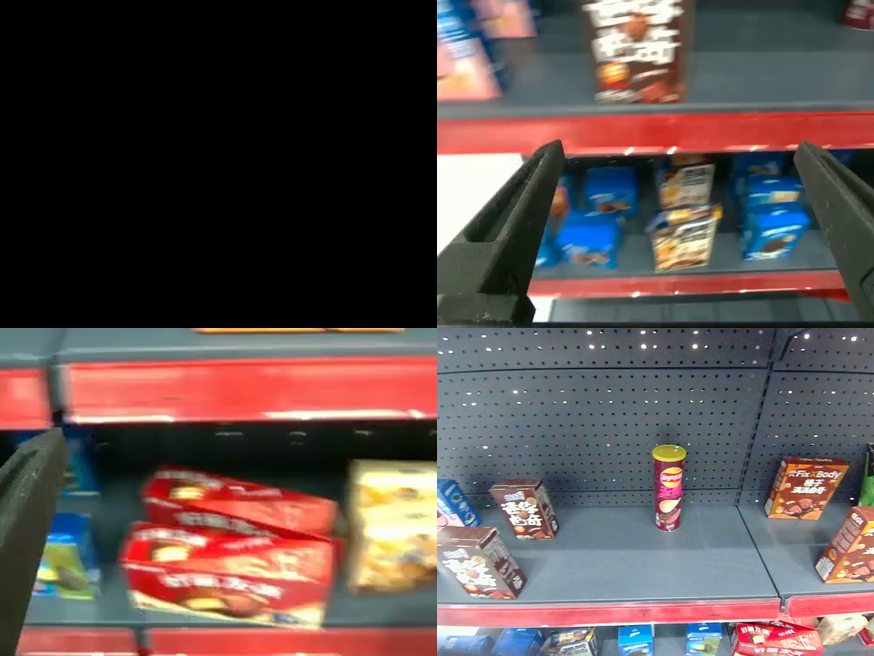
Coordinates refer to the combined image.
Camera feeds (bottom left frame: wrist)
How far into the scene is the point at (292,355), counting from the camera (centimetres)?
Approx. 31.0 cm.
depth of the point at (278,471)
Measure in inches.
Approx. 25.0 in.
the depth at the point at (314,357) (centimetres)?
Approx. 31.0 cm.
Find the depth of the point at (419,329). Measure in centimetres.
Approx. 32.2 cm.
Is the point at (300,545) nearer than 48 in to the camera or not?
Yes.
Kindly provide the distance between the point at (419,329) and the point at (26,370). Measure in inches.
Approx. 10.2 in.
